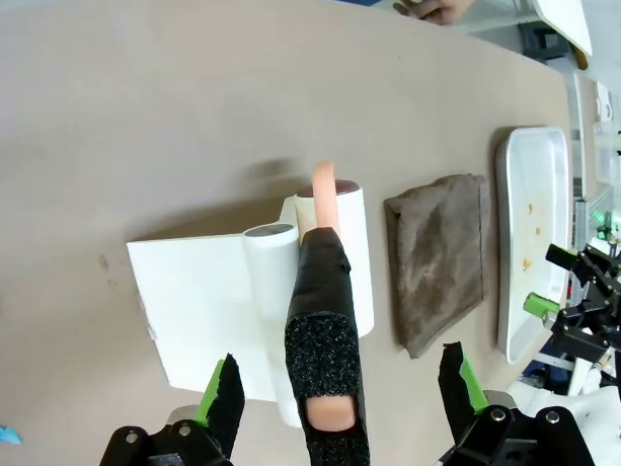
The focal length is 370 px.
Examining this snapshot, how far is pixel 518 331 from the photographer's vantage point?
1.827 feet

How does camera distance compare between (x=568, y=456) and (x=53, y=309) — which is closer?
(x=568, y=456)

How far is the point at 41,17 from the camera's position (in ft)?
0.49

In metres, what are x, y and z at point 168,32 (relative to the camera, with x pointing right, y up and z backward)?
(-0.091, 0.129, -0.201)

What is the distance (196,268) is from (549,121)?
2.223 feet

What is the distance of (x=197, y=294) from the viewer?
195 millimetres

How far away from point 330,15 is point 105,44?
0.589 ft

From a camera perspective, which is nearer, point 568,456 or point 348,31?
point 568,456

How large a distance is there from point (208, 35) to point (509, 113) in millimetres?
433

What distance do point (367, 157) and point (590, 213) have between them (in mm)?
1736

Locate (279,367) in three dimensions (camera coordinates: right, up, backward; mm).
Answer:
(-15, -66, -173)

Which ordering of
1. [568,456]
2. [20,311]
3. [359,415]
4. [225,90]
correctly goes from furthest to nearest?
[225,90] > [20,311] > [359,415] > [568,456]

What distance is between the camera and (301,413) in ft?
0.36

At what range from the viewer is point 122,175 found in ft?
0.65

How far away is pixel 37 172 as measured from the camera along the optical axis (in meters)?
0.17

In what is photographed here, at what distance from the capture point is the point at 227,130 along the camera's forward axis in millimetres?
234

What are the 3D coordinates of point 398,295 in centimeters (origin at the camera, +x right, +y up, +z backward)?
(8.6, -6.0, -34.8)

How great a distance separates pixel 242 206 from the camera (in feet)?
0.81

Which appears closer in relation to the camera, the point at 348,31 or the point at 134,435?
the point at 134,435

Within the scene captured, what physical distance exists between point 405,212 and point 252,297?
0.19m

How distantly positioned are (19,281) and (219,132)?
0.16 meters

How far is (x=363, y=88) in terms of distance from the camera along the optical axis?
0.30 metres

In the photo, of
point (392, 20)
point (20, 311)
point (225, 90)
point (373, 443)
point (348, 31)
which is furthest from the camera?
point (373, 443)
